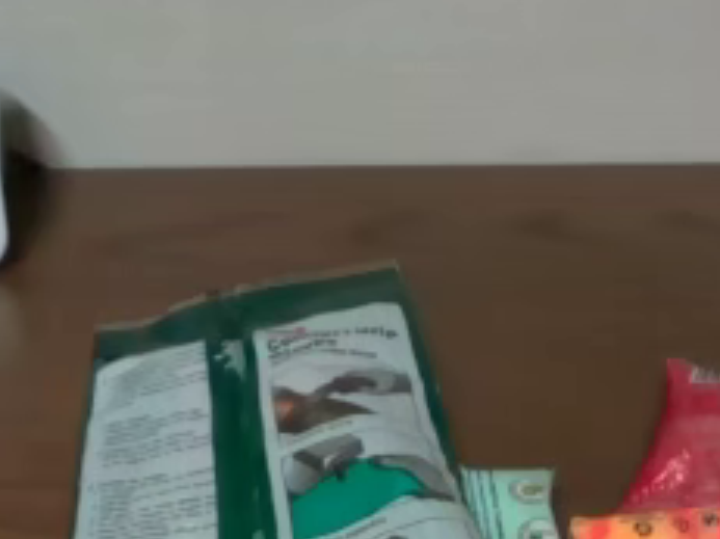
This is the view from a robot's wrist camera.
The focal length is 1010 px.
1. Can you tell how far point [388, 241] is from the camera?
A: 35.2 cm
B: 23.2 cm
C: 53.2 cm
C: 53.2 cm
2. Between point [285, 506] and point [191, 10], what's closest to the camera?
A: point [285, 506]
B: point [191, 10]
A: point [285, 506]
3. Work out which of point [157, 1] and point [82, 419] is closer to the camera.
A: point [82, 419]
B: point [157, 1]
A: point [82, 419]
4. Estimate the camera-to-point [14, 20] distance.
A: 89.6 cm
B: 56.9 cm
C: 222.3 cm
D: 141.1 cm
B: 56.9 cm
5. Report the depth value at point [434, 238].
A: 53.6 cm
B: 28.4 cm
A: 53.6 cm
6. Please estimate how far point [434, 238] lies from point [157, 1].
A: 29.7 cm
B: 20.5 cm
B: 20.5 cm
